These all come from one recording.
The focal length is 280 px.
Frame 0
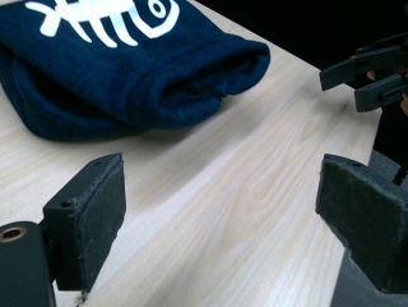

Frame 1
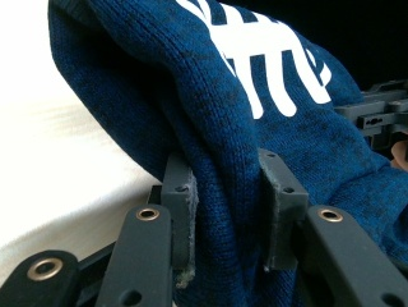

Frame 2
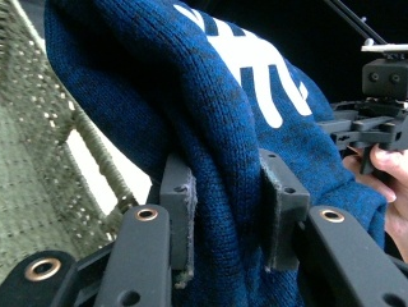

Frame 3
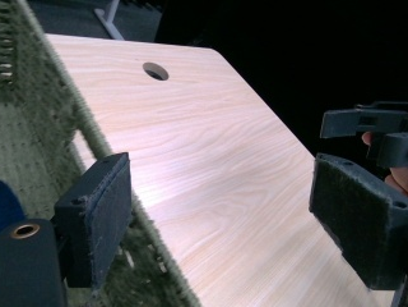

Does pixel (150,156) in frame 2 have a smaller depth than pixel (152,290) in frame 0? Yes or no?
Yes.

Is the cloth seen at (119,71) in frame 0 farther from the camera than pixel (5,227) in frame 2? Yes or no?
No.

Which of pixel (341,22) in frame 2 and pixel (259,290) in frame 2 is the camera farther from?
pixel (341,22) in frame 2

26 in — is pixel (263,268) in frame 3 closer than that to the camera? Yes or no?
Yes.

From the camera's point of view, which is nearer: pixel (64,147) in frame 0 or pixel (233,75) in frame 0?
pixel (64,147) in frame 0

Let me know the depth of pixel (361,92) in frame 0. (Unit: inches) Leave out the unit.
10.1

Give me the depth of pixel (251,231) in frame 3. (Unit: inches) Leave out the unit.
14.4

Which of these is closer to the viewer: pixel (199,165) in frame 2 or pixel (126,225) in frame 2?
pixel (126,225) in frame 2

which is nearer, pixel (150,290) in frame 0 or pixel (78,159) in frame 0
pixel (150,290) in frame 0

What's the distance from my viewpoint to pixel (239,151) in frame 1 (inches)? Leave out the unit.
3.4

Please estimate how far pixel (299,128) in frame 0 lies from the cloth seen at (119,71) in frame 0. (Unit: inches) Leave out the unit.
7.6

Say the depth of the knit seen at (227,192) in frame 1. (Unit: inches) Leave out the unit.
3.5

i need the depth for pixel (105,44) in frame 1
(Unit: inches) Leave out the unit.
3.7

